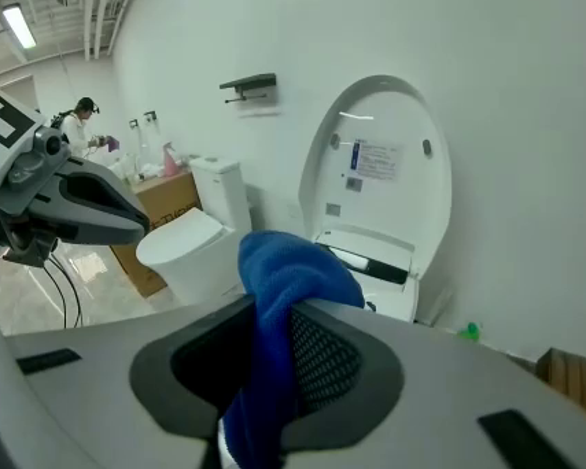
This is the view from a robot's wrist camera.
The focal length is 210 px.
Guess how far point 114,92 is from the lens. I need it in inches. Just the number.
97.3
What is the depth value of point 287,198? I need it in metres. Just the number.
1.040
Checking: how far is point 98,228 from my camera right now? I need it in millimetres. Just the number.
138
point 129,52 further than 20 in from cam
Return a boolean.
true
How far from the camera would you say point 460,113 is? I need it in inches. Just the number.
16.5
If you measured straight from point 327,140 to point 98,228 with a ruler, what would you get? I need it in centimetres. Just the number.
61.4
